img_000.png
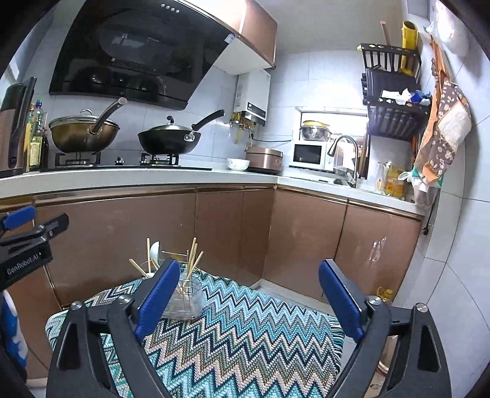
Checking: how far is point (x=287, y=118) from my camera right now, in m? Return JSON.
{"result_m": 1.637}
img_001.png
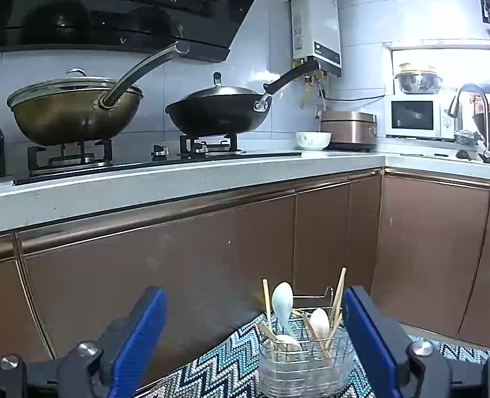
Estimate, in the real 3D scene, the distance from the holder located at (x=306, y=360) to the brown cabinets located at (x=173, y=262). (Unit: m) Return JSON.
{"result_m": 0.256}
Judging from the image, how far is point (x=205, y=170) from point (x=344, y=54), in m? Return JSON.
{"result_m": 1.621}
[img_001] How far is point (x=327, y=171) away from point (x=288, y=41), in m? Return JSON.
{"result_m": 1.067}
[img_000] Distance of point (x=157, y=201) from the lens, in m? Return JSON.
{"result_m": 0.547}
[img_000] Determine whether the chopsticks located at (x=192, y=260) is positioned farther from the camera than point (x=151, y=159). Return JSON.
{"result": false}
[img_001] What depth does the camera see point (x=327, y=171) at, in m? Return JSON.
{"result_m": 0.754}
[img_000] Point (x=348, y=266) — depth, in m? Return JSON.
{"result_m": 0.931}
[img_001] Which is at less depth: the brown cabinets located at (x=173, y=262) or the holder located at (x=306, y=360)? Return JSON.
{"result": "holder"}
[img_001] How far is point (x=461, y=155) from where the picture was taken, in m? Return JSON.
{"result_m": 1.220}
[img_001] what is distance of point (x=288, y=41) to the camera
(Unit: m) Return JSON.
{"result_m": 1.456}
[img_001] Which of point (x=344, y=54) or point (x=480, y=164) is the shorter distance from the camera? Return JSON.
{"result": "point (x=480, y=164)"}
